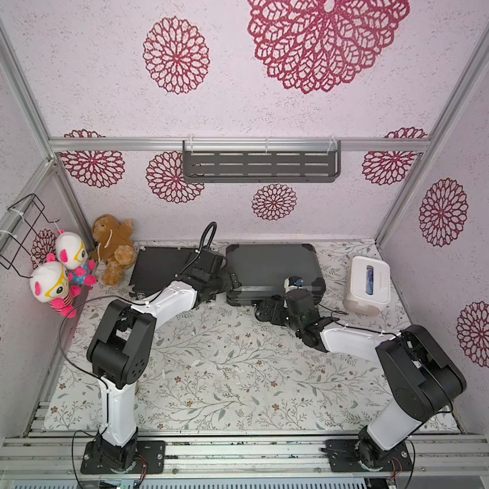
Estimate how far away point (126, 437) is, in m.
0.643
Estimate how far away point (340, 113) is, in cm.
89.7
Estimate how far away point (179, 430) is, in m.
0.814
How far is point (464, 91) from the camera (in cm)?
81.8
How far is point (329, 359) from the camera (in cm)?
92.7
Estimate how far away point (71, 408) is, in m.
0.834
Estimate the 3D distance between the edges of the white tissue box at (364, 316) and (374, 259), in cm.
20.9
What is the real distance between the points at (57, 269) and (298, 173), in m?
0.786
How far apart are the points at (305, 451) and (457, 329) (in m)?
0.563
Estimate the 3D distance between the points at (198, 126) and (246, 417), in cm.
85.5
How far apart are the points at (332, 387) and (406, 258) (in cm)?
58.2
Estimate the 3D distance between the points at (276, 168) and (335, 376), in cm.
65.9
